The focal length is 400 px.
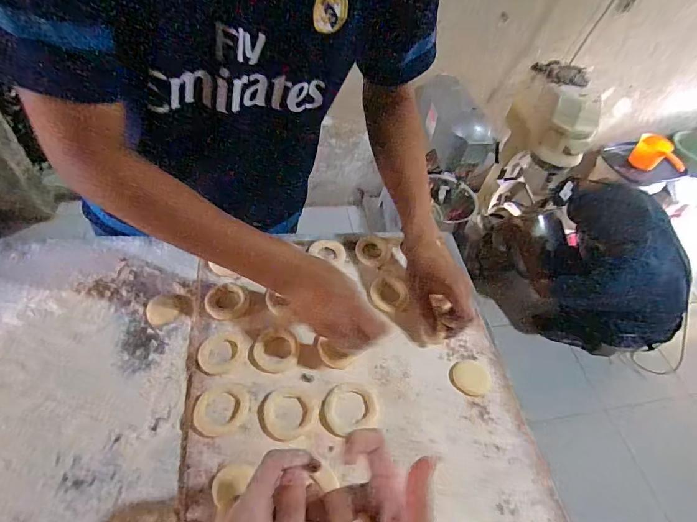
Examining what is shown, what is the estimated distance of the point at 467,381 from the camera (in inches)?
22.17

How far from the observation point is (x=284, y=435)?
49.5cm

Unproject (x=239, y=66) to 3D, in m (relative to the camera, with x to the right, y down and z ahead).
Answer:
(-0.128, -0.228, 0.474)

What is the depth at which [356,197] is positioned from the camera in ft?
6.96

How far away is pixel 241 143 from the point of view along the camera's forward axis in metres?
0.64

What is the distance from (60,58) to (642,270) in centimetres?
180.9

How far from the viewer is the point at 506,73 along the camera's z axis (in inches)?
66.58

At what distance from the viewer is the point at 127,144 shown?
506 millimetres

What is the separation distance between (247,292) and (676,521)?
5.748ft

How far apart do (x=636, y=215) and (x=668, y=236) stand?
128 millimetres

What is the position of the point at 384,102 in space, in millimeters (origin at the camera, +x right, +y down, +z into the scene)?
(57, -253, 644)

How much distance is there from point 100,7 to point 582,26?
177.5 centimetres

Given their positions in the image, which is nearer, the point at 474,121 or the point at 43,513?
the point at 43,513

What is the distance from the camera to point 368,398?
20.89 inches

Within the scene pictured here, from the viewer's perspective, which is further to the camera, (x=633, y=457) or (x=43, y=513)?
(x=633, y=457)

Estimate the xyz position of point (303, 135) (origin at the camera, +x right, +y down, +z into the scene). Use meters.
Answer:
(-0.079, -0.220, 0.706)

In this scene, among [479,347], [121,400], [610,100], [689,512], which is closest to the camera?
[121,400]

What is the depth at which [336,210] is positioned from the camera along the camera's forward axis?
2.15 meters

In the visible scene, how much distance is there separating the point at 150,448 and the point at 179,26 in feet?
1.67

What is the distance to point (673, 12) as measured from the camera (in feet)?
5.15

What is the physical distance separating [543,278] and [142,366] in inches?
66.39

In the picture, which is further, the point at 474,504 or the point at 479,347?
the point at 479,347

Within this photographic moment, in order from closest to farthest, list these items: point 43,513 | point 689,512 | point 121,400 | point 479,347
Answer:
point 43,513
point 121,400
point 479,347
point 689,512
